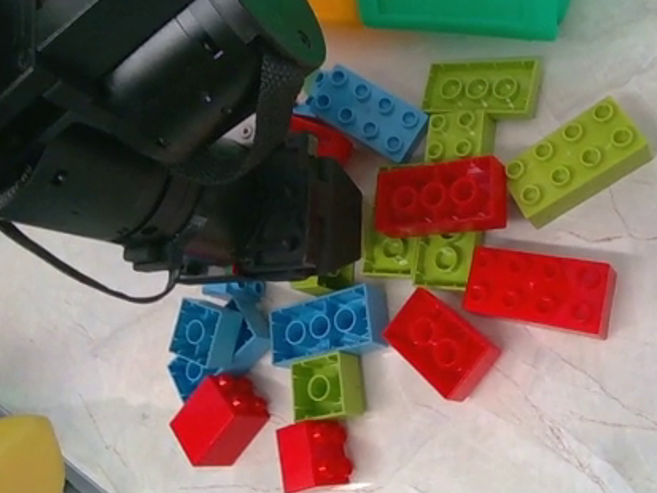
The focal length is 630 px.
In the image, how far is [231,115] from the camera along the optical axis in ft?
0.612

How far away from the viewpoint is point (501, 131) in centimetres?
33.2

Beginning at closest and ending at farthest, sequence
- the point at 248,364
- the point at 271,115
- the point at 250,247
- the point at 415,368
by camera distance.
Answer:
the point at 271,115, the point at 250,247, the point at 415,368, the point at 248,364

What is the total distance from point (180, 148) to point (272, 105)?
0.103 ft

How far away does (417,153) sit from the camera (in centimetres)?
35.5

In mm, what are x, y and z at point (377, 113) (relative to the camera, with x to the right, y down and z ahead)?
(28, -75, 349)

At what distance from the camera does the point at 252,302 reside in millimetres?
384

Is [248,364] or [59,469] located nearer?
[59,469]

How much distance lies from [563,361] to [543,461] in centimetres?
4.5

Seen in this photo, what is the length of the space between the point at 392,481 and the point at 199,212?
0.554 feet

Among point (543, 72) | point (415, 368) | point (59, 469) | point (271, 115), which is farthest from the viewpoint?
point (543, 72)

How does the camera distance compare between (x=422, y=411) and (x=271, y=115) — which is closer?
(x=271, y=115)

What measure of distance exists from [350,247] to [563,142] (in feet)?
0.379

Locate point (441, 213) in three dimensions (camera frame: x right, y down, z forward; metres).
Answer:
(0.056, -0.016, 0.307)

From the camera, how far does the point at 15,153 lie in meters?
0.186

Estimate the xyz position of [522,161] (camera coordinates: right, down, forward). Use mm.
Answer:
(95, -42, 301)

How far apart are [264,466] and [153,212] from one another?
19.0 centimetres

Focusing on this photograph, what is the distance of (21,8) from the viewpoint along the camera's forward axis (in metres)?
0.175

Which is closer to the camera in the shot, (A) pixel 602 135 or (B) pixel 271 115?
(B) pixel 271 115

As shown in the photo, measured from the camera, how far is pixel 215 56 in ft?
0.557

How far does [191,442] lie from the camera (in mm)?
353

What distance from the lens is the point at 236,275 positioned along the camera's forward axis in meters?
0.287

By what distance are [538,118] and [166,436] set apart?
0.297 meters
